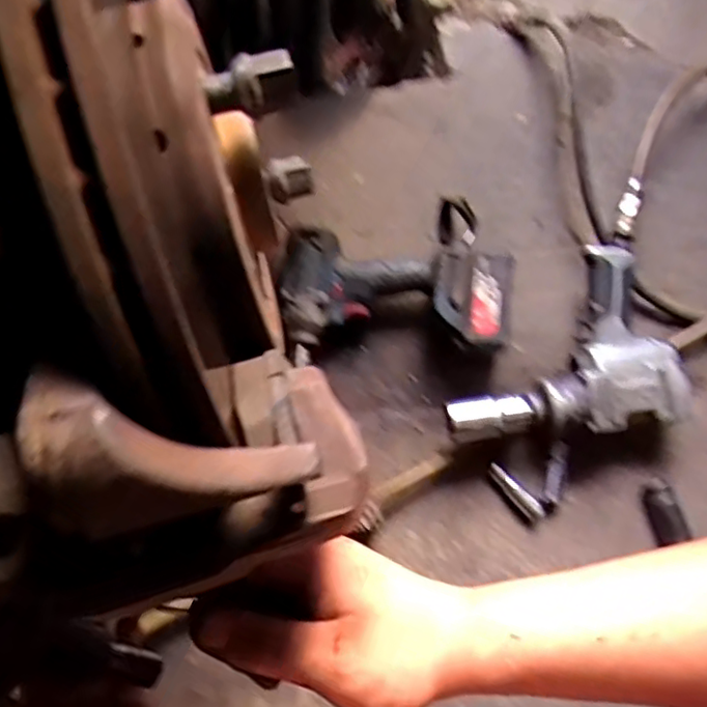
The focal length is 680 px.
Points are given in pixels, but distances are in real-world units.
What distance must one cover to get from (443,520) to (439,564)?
0.043 meters

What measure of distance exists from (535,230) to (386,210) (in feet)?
0.577

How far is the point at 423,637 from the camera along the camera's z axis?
1.022ft

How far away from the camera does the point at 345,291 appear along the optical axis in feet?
2.311

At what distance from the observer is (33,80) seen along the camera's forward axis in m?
0.152

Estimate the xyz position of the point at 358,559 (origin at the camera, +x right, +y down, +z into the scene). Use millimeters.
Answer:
(2, 100, 330)

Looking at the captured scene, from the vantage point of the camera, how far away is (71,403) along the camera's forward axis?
16.9 centimetres

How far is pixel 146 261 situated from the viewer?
159mm

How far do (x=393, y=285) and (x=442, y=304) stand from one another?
0.059 meters

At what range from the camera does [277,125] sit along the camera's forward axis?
2.579 ft

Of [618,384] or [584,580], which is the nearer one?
[584,580]

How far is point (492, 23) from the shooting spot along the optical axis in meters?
0.978

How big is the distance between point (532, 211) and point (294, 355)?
0.332 metres

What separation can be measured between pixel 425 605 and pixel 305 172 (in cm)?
21.5

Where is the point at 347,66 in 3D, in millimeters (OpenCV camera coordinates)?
(-10, -497, 1175)

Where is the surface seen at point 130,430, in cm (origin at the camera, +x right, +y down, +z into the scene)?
(-5.7, 2.0, 17.2)

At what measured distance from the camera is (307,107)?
80.9cm

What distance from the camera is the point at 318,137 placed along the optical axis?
0.811 m

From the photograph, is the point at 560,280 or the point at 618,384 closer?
the point at 618,384

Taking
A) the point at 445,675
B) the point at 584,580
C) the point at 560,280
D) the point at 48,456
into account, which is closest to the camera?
the point at 48,456

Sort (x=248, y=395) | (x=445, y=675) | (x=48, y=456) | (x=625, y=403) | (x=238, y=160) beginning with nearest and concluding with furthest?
(x=48, y=456), (x=248, y=395), (x=238, y=160), (x=445, y=675), (x=625, y=403)

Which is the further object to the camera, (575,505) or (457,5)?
(457,5)

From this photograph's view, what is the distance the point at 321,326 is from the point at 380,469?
0.161m
